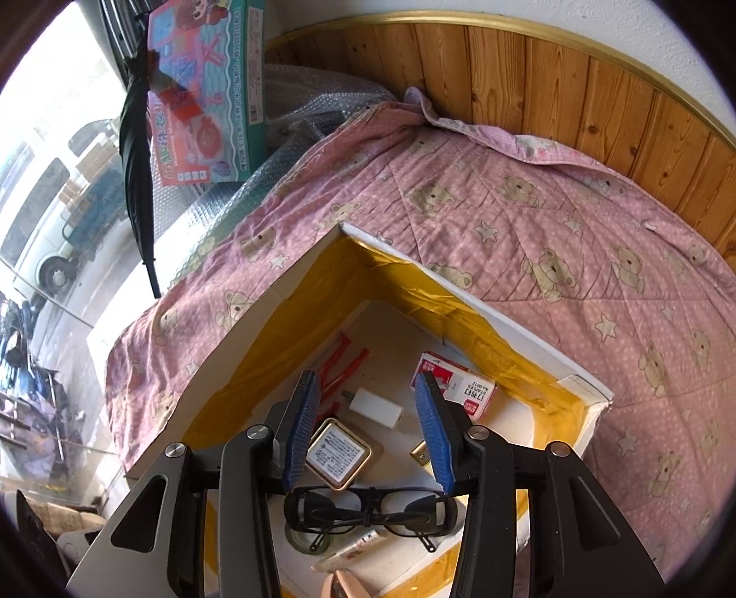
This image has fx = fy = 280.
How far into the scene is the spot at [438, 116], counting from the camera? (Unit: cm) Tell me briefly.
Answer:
About 41.6 centimetres.
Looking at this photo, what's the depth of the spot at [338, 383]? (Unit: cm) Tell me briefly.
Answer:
It's roughly 26.9 centimetres from the lens.
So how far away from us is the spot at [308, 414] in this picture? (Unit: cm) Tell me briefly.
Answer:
Estimated at 9.5 centimetres.
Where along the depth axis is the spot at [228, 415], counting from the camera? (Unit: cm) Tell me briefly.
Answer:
About 22.7 centimetres.
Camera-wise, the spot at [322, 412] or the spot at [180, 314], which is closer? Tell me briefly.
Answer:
Should be the spot at [322, 412].
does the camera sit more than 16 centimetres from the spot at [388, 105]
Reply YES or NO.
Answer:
YES.
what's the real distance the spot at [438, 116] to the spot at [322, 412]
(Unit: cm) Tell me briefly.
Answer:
approx 50.4 centimetres
